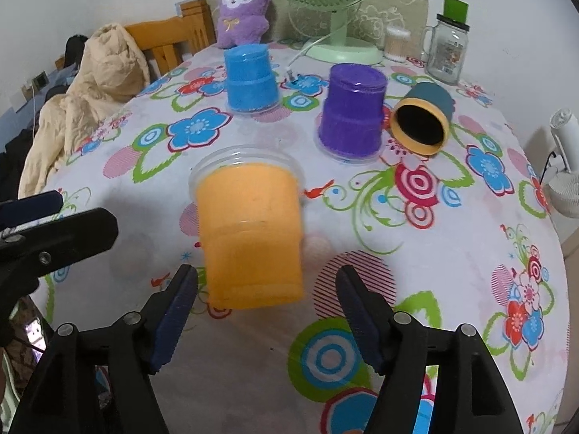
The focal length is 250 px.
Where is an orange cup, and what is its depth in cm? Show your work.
Pixel: (244, 189)
Opposite edges: (199, 227), (302, 226)
Size in the image = sqrt((302 - 199)^2 + (227 - 226)^2) = 103 px
Real size: about 5.7 cm
Depth = focal length * real size / size in the image = 250 * 5.7 / 103 = 13.8 cm
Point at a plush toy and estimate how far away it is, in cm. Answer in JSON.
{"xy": [242, 23], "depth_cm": 45.2}
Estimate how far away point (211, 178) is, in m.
0.134
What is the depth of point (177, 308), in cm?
8.6
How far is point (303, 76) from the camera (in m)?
0.364
